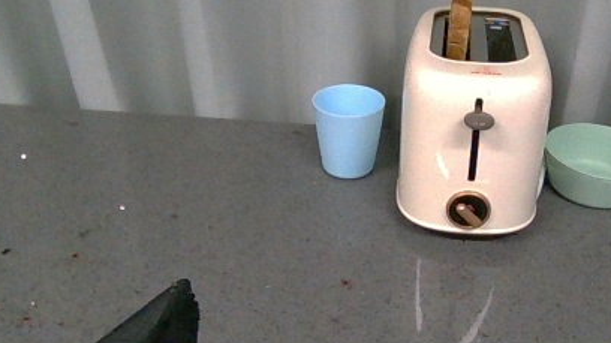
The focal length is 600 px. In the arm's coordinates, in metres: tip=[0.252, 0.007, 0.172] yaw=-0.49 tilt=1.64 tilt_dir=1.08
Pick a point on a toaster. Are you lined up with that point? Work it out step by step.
Toaster: at (473, 129)
Spot straight below the gripper: below the image
Gap right in the image ≈ 0.062 m
Gap up in the image ≈ 0.357 m
Image right, in the arm's axes = (cos(yaw), sin(yaw)) = (cos(-0.49), sin(-0.49)) = (0.882, -0.471)
Image up, in the arm's axes = (-sin(yaw), cos(yaw)) = (0.471, 0.882)
Move = gap right × image right + gap up × image up = 0.062 × (0.882, -0.471) + 0.357 × (0.471, 0.882) = (0.223, 0.286) m
Target = tip + move = (0.252, 0.007) + (0.223, 0.286) = (0.475, 0.293) m
Distance to move = √(0.223² + 0.286²) = 0.363 m
Lined up (within 0.02 m)? 0.363 ≥ 0.02, so no
